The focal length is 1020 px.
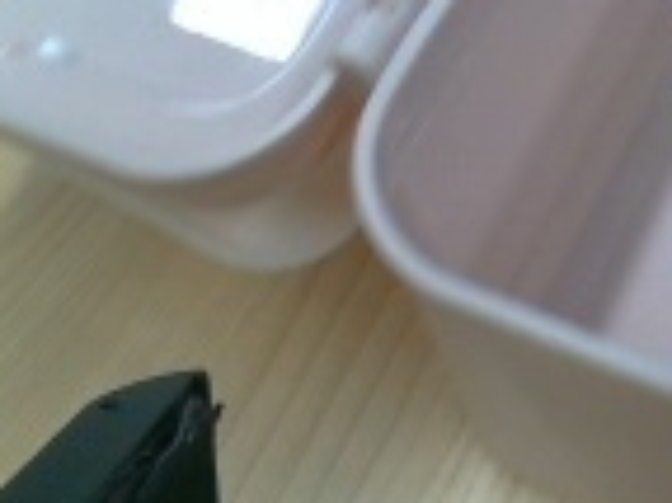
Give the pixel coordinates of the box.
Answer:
[589, 401]

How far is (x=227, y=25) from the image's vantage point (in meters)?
0.210

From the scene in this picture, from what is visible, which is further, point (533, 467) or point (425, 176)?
point (533, 467)

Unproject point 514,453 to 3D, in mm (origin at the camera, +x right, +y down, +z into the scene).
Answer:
(41, 46, 226)

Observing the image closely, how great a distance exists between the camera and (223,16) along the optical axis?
212 millimetres

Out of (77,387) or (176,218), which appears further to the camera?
(77,387)

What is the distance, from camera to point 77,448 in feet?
0.277

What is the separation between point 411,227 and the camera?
0.548 ft

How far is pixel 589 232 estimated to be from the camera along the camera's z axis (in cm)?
27.3

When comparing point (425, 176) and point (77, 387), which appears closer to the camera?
point (425, 176)

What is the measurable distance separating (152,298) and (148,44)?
0.335 feet

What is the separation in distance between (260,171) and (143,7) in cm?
6.6

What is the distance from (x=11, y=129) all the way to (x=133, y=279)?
114 mm

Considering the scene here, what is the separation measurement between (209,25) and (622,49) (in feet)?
0.387

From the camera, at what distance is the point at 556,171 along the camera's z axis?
255mm

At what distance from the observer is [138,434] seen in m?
0.086

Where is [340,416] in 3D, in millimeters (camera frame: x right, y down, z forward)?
(2, 44, 271)

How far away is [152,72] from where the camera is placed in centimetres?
20.9
